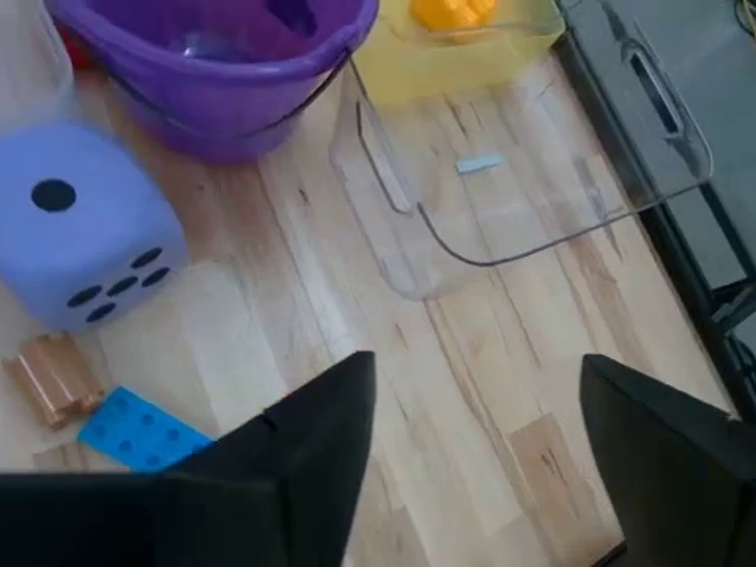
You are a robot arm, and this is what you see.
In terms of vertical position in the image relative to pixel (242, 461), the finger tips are further up.
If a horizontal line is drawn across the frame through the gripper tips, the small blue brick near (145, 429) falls below it.
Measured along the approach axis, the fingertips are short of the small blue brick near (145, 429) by 13.8 centimeters.
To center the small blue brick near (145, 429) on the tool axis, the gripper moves 16.8 centimeters left and 11.6 centimeters down.
